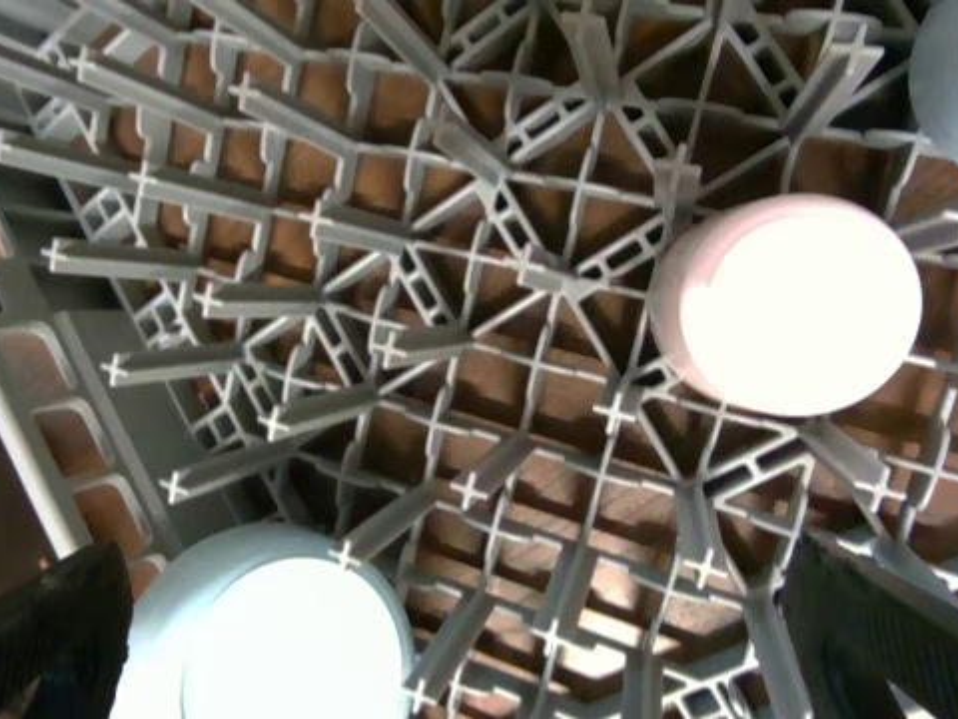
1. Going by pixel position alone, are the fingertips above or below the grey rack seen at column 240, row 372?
Below.
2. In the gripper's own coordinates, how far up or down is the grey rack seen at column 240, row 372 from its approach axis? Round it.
3 in down.
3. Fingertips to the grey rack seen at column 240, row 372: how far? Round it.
10 in.
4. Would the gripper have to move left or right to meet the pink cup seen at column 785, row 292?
Right.
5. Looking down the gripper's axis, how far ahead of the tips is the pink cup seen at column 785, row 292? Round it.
3 in.
